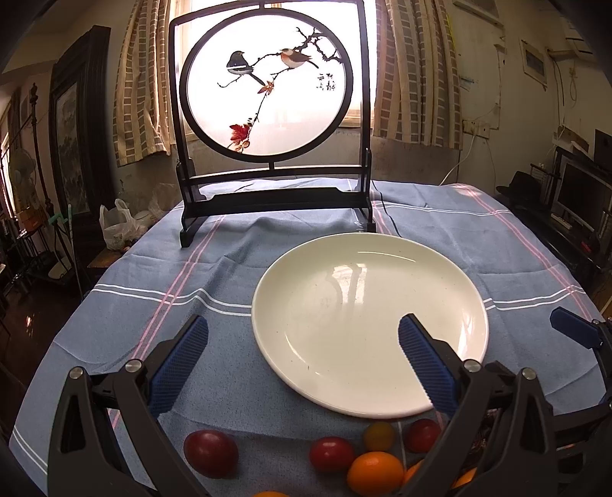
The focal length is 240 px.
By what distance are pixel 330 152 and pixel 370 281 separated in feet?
2.95

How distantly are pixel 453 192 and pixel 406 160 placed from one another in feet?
1.70

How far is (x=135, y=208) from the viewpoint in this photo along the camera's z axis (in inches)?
45.72

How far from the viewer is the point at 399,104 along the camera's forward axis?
2.464 feet

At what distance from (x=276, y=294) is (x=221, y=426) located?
0.504ft

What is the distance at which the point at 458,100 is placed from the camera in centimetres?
68.0

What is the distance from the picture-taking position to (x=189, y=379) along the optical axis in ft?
0.59

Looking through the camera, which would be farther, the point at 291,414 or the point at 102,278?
the point at 102,278

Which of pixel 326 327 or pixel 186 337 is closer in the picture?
pixel 186 337

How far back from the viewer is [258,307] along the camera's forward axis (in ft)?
0.74

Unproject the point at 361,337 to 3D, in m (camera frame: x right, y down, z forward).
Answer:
(0.059, 0.086, 0.221)

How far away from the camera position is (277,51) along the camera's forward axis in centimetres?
28.5

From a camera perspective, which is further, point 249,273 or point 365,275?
point 249,273

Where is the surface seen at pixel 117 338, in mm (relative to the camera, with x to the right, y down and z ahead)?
(-230, 108, 209)

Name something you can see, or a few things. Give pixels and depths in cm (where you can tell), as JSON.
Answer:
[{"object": "blue tablecloth", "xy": [214, 268], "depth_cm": 30.9}, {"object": "red tomato", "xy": [330, 453]}, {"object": "big white plate", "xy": [369, 325], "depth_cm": 23.2}, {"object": "orange", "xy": [374, 473]}, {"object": "bird screen", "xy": [267, 88], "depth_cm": 32.3}, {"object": "dark red fruit", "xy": [211, 453]}]

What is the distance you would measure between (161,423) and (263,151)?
41.1 centimetres

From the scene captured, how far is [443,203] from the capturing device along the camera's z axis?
1.678ft

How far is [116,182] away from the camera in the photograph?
3.626 feet
